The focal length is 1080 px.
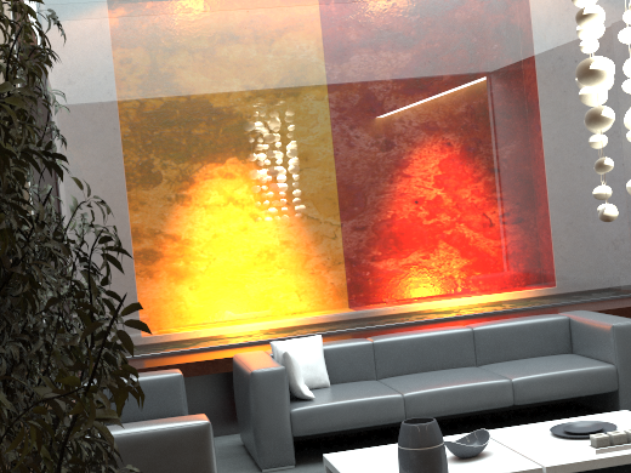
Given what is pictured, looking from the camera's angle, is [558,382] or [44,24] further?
[44,24]

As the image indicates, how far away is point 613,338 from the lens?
7341mm

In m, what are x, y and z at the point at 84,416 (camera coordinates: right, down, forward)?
(-0.42, 0.32, 1.93)

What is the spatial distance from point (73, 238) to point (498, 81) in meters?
3.71

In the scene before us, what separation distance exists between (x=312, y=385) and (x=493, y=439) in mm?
1431

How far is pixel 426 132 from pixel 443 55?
2.17 ft

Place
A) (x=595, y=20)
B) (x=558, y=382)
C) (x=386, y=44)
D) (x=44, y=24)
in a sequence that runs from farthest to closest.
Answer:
(x=386, y=44) → (x=44, y=24) → (x=558, y=382) → (x=595, y=20)

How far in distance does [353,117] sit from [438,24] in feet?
3.47

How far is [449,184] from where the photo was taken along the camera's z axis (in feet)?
29.3

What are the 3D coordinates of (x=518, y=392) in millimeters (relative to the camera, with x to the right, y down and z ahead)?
(1355, 1040, 7187)

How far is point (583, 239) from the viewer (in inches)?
361

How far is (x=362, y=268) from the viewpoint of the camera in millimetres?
8785

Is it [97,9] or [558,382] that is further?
[97,9]

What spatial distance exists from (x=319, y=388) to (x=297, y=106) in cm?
243

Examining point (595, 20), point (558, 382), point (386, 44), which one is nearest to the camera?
point (595, 20)

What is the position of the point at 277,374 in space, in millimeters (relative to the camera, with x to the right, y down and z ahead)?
(-243, 877, 6858)

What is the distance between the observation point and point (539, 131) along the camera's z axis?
358 inches

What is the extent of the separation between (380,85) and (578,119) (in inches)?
69.0

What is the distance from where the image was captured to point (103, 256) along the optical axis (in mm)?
2744

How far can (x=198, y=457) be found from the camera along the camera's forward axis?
5307 mm

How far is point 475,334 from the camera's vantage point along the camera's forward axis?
785 centimetres

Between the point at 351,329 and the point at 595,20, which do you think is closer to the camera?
the point at 595,20

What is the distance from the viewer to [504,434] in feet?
21.7
